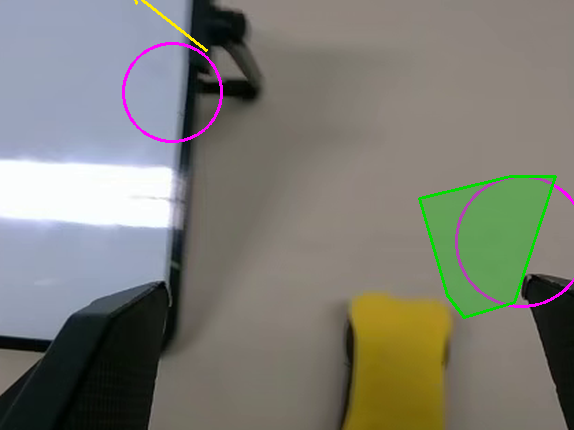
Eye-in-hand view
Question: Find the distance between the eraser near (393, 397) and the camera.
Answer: 17.6 centimetres.

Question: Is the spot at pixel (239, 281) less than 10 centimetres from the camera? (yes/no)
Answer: No.

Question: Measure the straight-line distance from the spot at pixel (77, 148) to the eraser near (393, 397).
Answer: 15.1 centimetres.

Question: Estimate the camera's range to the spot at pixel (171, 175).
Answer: 20.6 centimetres.

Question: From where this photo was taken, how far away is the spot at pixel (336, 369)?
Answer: 19.6 centimetres.

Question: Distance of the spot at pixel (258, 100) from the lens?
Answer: 29.8 centimetres.

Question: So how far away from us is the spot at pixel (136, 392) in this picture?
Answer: 8.3 centimetres.

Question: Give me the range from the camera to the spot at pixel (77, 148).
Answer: 21.3 centimetres.

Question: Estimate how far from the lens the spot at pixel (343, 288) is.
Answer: 22.0 centimetres.

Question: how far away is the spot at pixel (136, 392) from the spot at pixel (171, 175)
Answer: 13.2 centimetres.

